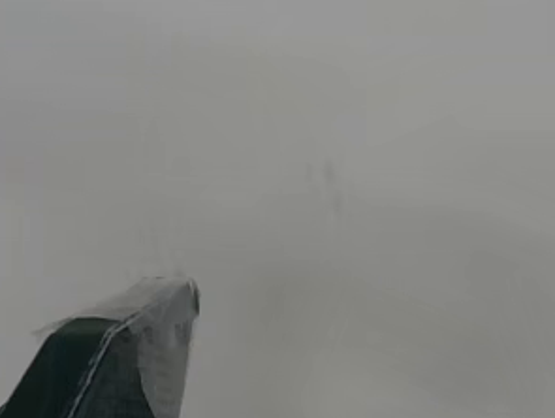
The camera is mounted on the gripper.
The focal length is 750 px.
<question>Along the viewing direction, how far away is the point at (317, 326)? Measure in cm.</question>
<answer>around 13.3cm</answer>
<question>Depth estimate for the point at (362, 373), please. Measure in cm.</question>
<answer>around 12.6cm</answer>
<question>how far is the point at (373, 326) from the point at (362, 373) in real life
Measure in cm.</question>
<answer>around 0.9cm</answer>
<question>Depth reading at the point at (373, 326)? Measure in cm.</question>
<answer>around 13.1cm</answer>
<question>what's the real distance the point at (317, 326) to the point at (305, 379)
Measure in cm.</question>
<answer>around 1.0cm</answer>
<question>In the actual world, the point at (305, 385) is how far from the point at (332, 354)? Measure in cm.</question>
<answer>around 0.7cm</answer>
